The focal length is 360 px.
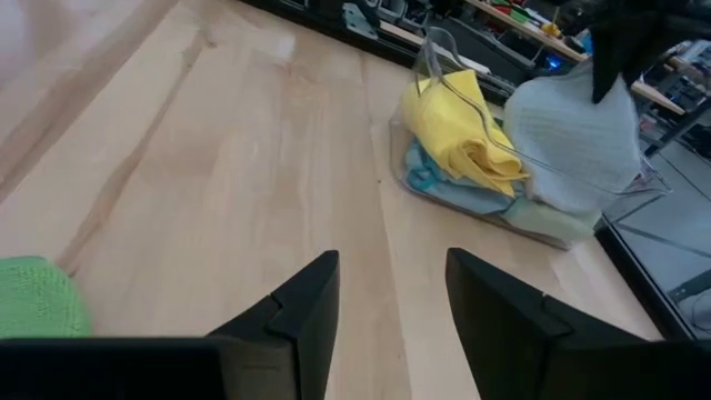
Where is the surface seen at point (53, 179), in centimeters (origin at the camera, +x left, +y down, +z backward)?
(17.9, -1.3, -20.9)

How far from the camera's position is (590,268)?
38.8cm

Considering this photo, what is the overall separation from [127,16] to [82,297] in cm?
31.0

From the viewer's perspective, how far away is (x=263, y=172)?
28.4 cm

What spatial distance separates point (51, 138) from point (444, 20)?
2047 mm

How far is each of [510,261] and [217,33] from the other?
397 millimetres

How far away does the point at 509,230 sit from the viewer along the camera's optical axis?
37.4 centimetres

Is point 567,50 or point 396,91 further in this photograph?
point 567,50

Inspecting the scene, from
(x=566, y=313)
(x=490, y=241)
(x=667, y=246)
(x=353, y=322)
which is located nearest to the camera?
(x=566, y=313)

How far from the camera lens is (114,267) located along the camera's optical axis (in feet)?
0.62

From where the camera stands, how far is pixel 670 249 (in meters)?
2.77

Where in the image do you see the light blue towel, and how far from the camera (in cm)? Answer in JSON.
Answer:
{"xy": [428, 176], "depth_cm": 33.7}

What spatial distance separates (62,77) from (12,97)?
0.04 meters

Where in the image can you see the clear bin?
(622, 182)

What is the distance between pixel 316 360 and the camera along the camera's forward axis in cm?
7.4

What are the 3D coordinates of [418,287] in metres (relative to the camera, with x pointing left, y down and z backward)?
(-0.046, 0.064, -0.269)

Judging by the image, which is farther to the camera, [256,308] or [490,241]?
[490,241]

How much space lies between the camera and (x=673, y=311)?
35.9cm

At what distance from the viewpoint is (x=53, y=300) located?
0.538 feet
